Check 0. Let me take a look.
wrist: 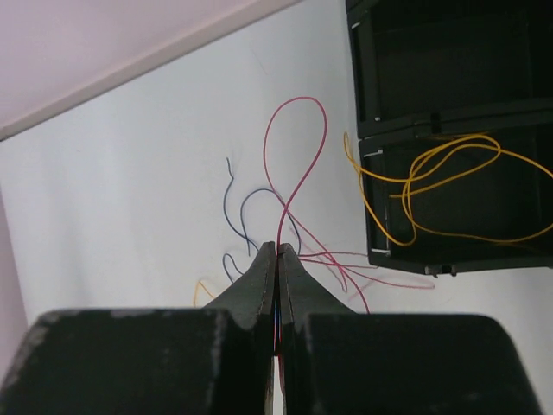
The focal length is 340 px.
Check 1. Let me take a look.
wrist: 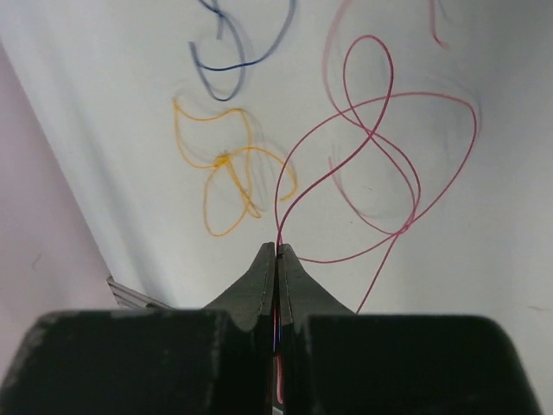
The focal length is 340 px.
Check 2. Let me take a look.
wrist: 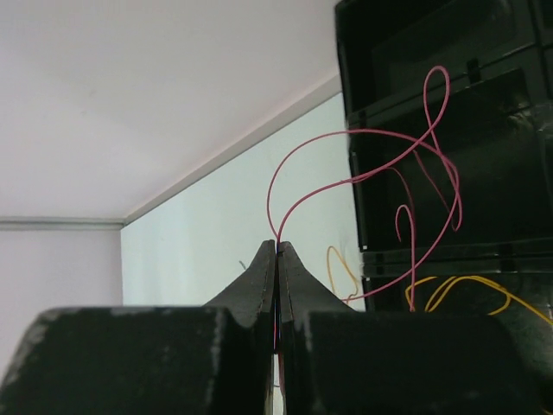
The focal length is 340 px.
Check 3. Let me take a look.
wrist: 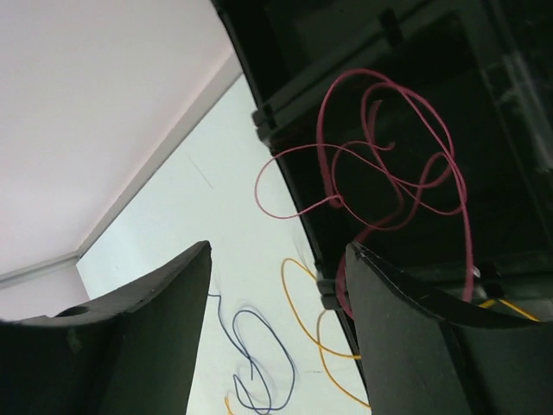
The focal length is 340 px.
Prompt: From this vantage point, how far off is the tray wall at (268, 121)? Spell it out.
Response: two hundred nineteen millimetres

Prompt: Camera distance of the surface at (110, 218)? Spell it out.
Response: six hundred sixty-six millimetres

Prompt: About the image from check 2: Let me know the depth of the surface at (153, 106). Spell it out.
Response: four hundred forty-two millimetres

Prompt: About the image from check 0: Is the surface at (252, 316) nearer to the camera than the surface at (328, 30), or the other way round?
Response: the surface at (252, 316)

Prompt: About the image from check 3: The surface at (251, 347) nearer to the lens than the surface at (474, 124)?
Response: no

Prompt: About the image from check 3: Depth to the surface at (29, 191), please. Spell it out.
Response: four hundred forty-two millimetres

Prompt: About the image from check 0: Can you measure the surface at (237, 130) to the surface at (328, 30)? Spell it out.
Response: one hundred seventy-seven millimetres

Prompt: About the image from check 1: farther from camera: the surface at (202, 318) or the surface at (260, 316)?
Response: the surface at (260, 316)

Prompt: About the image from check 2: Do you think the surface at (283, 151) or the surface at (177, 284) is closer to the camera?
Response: the surface at (283, 151)

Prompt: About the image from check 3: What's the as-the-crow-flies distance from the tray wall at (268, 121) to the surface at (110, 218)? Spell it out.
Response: five hundred sixty millimetres

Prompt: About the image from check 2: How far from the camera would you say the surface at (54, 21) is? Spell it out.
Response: two hundred ninety-three millimetres

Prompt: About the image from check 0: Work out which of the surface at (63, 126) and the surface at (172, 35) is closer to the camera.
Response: the surface at (172, 35)

